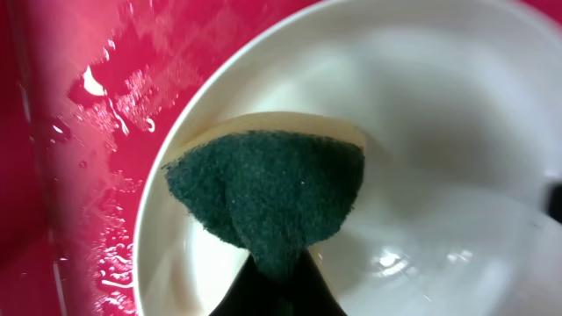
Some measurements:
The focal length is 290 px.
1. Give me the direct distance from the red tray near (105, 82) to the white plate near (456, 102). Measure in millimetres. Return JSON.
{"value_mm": 128}
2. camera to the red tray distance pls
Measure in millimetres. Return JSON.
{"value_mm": 97}
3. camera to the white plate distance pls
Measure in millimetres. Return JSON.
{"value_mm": 109}
